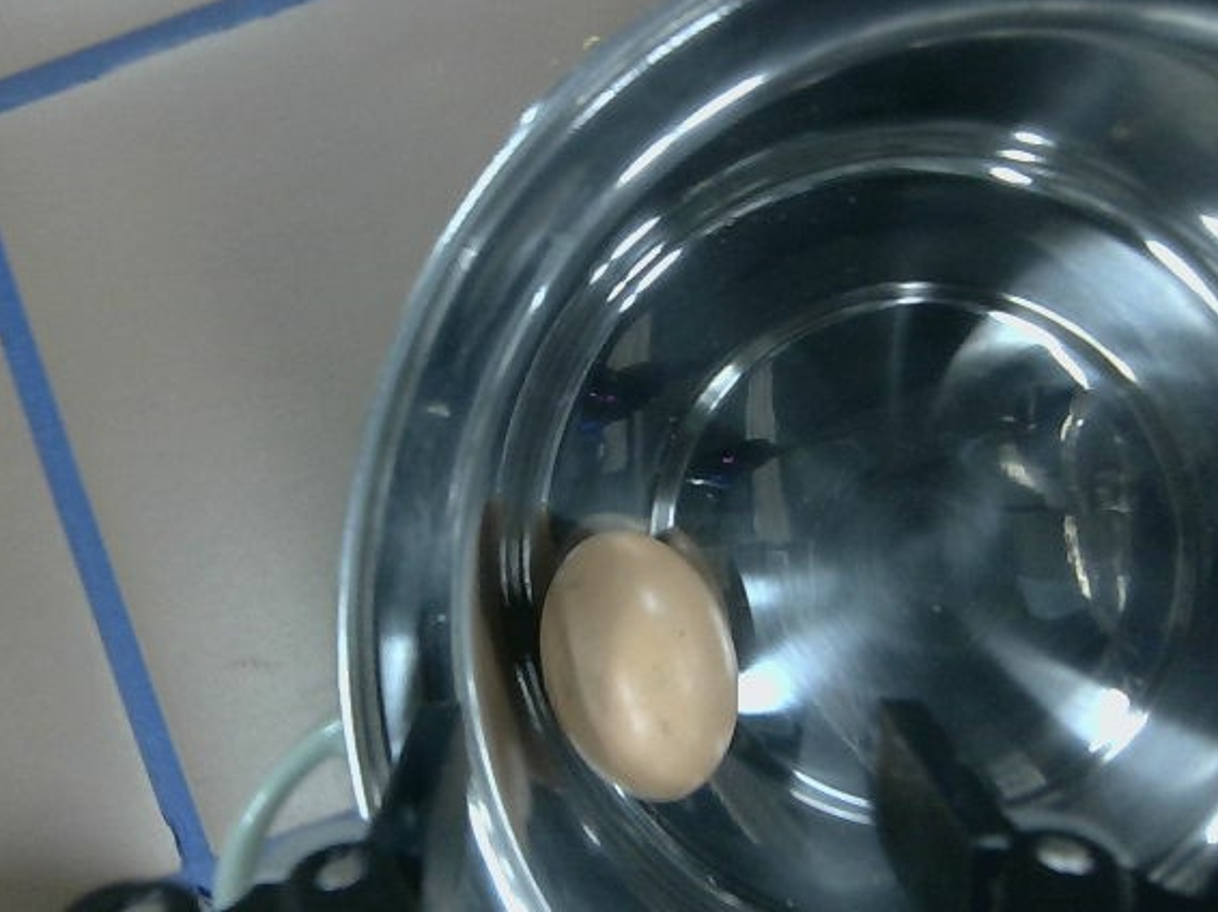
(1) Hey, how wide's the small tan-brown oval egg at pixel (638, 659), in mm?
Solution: 43 millimeters
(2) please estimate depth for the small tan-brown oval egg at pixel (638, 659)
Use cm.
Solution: 21.4 centimeters
